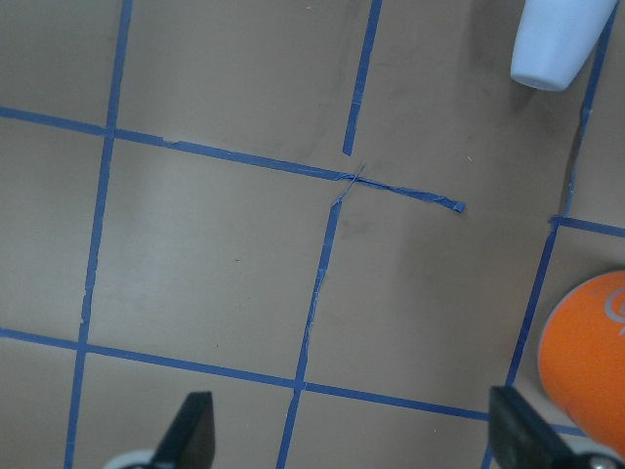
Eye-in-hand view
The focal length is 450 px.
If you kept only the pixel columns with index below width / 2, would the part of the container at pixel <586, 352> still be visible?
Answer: no
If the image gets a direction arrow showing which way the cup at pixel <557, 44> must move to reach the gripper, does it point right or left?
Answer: left
